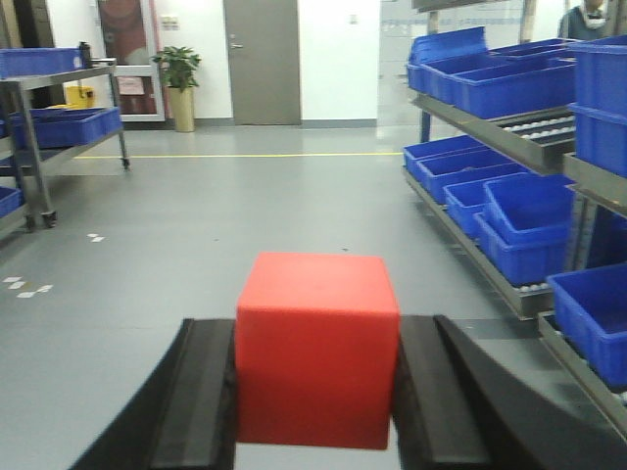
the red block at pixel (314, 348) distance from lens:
10 cm
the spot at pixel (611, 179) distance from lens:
122 cm
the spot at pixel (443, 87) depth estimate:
239 cm
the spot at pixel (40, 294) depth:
211 cm
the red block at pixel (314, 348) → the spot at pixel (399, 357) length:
2 cm
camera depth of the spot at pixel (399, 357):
10 cm
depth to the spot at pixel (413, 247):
250 cm
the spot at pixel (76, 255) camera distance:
248 cm
